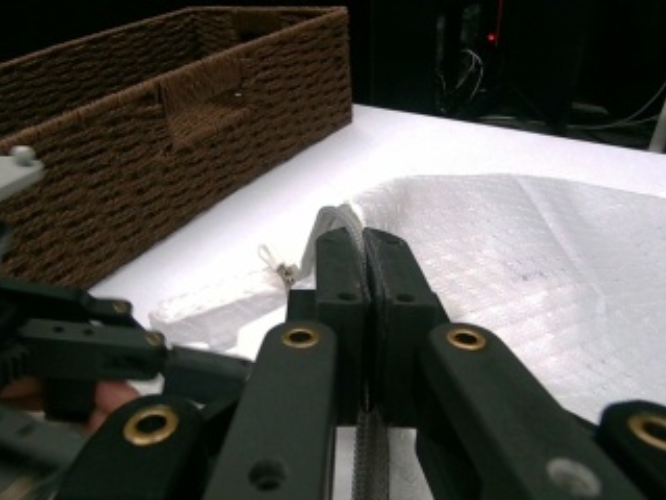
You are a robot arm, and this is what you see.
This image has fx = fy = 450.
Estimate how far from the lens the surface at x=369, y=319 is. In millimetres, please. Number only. 88
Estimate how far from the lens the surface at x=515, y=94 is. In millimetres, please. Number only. 1665
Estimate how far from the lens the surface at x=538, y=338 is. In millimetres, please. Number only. 224
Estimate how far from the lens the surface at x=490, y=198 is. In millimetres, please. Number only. 222
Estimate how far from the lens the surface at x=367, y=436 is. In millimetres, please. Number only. 85
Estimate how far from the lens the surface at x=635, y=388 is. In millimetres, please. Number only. 217
